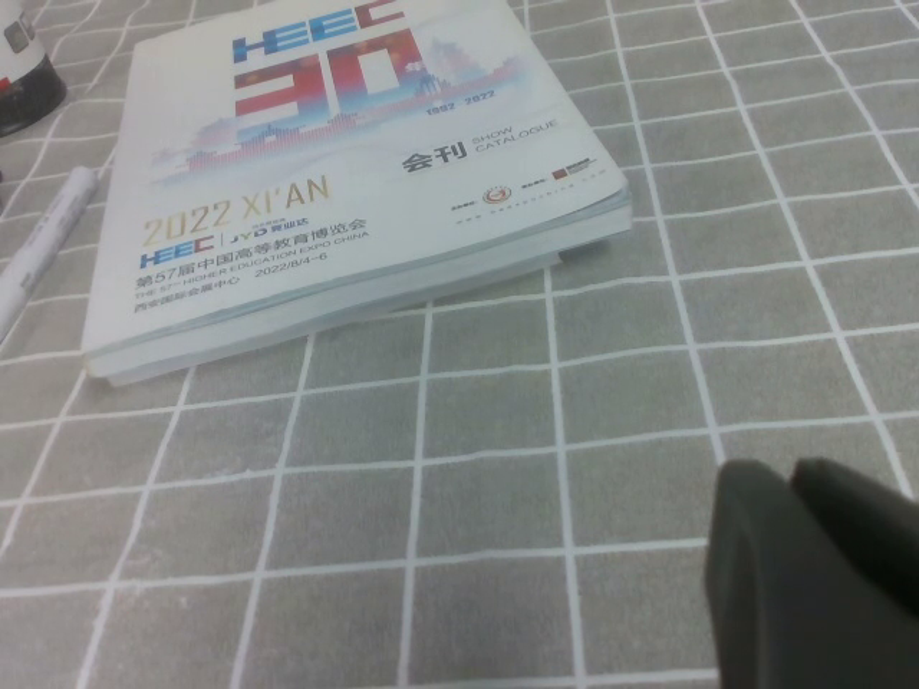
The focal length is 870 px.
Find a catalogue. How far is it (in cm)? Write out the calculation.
Position in the image: (346, 158)
Edges: (103, 221), (564, 90)
Apparent size = √((564 − 103)² + (221 − 90)²) = 479 px
Physical size ≈ 20.6 cm
Depth = focal length × physical size ÷ apparent size = 870 × 20.6 ÷ 479 = 37.4 cm
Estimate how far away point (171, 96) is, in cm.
44.5
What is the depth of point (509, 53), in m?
0.41
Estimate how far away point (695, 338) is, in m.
0.29
